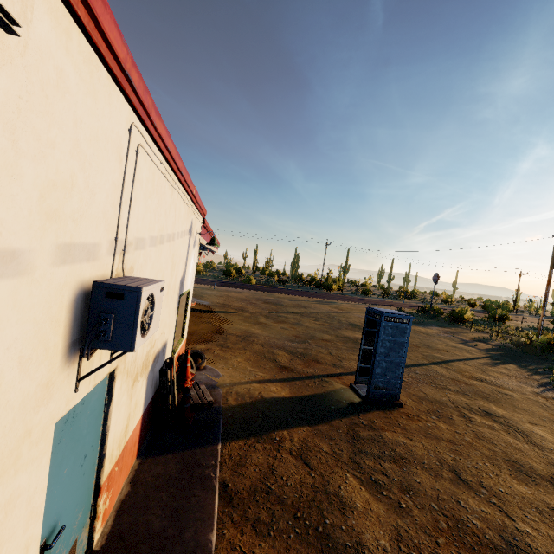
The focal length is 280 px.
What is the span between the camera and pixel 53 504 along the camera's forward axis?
7.54ft

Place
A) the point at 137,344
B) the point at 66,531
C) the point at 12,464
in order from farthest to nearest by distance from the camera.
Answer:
the point at 66,531 > the point at 137,344 > the point at 12,464

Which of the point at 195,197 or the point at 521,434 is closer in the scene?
the point at 195,197

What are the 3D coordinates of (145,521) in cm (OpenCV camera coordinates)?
(-173, 322, 364)

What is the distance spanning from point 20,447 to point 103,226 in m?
1.60

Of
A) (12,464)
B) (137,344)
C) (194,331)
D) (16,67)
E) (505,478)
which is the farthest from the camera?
(194,331)

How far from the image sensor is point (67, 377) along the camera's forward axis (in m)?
2.11

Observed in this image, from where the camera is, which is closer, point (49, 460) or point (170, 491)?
point (49, 460)

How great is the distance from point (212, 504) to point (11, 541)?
2953 mm

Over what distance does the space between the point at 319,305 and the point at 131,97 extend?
2533cm

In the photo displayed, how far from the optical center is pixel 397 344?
8.12m

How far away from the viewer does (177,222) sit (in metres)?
5.21

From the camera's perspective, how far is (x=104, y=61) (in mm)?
1934

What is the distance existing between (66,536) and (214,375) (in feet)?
19.4

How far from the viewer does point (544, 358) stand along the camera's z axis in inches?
685

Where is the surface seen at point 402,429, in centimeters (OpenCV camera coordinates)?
(312, 382, 692)

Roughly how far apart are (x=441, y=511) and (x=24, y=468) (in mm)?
5797

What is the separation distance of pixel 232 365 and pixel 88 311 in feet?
25.3

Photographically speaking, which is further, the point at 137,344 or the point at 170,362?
the point at 170,362

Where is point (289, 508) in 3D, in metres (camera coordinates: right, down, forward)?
(0.19, 3.50, 4.19)

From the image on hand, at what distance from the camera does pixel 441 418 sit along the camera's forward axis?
788cm

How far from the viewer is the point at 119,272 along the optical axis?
2797 mm

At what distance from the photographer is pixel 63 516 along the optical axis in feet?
8.25
